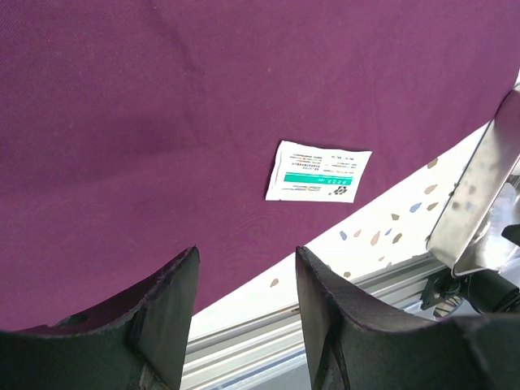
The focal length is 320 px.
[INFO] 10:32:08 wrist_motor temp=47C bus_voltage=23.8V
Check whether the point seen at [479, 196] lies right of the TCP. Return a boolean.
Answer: True
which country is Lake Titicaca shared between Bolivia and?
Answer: Peru
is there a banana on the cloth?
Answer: No, no banana there.
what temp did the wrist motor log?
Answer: The wrist motor logged 47 °C.
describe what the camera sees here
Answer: A small white packet with a green stripe lies on a dark purple cloth, with two black gripper fingers at the bottom and a patterned white surface and metallic items at the right.
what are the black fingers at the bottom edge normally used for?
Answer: Gripping and picking up objects.
